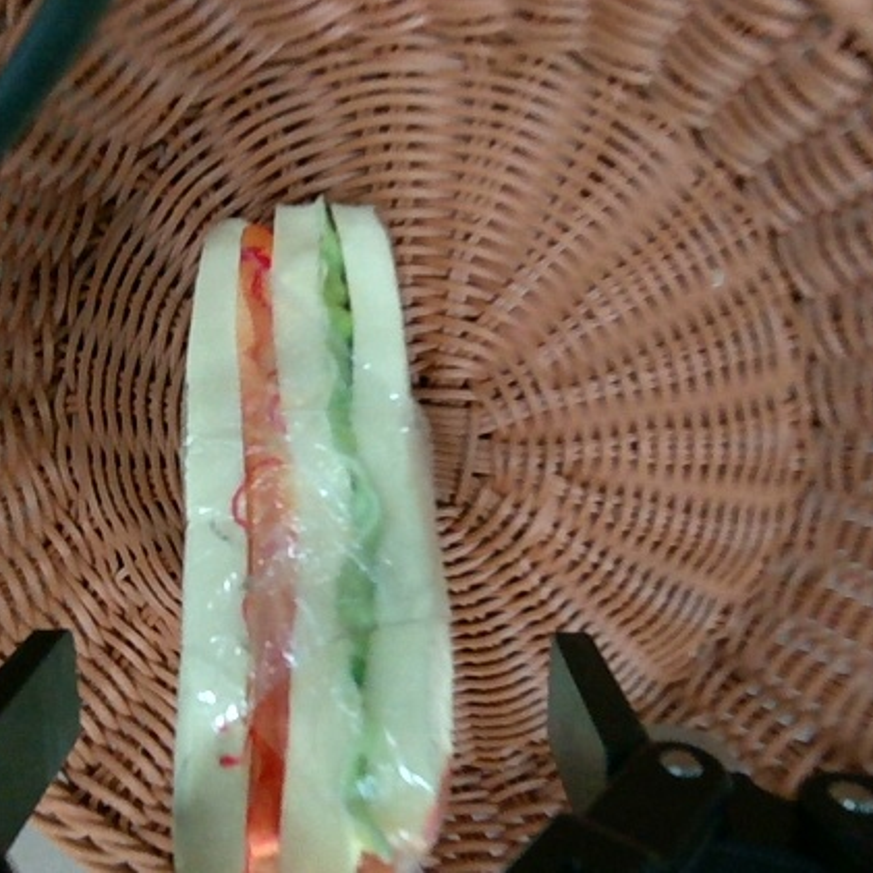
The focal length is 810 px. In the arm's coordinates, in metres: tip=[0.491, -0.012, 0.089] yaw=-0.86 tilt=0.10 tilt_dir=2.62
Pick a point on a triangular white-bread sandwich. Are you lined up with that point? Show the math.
Triangular white-bread sandwich: pixel (347, 592)
Going straight down, the gripper lands at: (319, 643)
Gap right in the image: about 0.007 m
Gap up in the image: about 0.016 m
Image right, in the arm's axes = (cos(yaw), sin(yaw)) = (cos(-0.86), sin(-0.86)) = (0.652, -0.758)
Image up, in the arm's axes = (-sin(yaw), cos(yaw)) = (0.758, 0.652)
Move = gap right * image right + gap up * image up = 0.007 * (0.652, -0.758) + 0.016 * (0.758, 0.652) = (0.017, 0.005) m
Goal = tip + move = (0.491, -0.012) + (0.017, 0.005) = (0.508, -0.007) m
Distance to move = sqrt(0.017^2 + 0.005^2) = 0.018 m
Lined up (within 0.02 m)? 0.018 < 0.02, so yes
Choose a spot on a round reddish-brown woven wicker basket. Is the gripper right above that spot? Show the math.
Round reddish-brown woven wicker basket: pixel (701, 193)
Going straight down, the gripper lands at: (319, 643)
Gap right in the image: about 0.092 m
Gap up in the image: about 0.090 m
Image right, in the arm's axes = (cos(yaw), sin(yaw)) = (cos(-0.86), sin(-0.86)) = (0.652, -0.758)
Image up, in the arm's axes = (-sin(yaw), cos(yaw)) = (0.758, 0.652)
Move = gap right * image right + gap up * image up = 0.092 * (0.652, -0.758) + 0.090 * (0.758, 0.652) = (0.128, -0.011) m
Goal = tip + move = (0.491, -0.012) + (0.128, -0.011) = (0.619, -0.023) m
Distance to move = sqrt(0.128^2 + (-0.011)^2) = 0.128 m
Lined up (within 0.02 m)? 0.128 >= 0.02, so no
